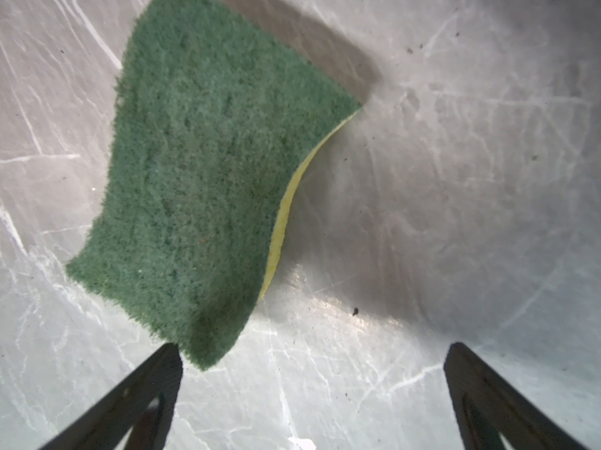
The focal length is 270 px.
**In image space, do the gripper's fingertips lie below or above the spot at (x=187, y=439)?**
Above.

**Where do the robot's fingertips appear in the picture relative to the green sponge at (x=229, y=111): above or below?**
Below.

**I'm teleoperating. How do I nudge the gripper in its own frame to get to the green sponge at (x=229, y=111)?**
Left: 1.0 in, up: 2.9 in and forward: 1.0 in.

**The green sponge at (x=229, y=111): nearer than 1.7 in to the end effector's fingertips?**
Nope.

